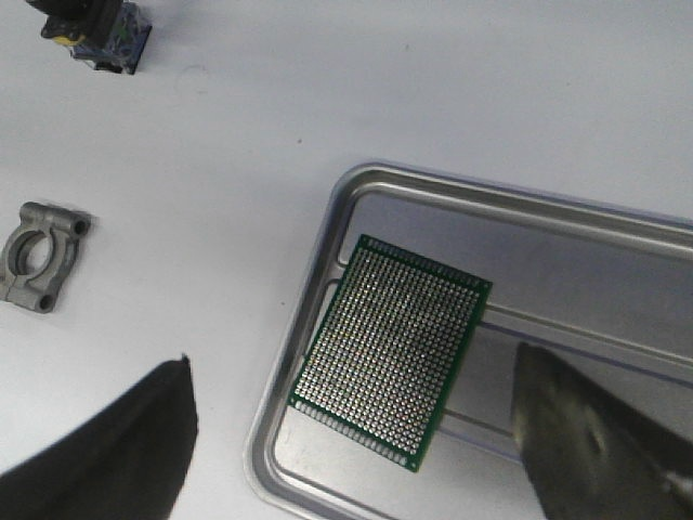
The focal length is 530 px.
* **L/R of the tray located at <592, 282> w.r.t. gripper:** right
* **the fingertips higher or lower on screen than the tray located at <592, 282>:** lower
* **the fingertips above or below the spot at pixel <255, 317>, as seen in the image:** below
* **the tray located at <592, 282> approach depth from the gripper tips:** 9 cm
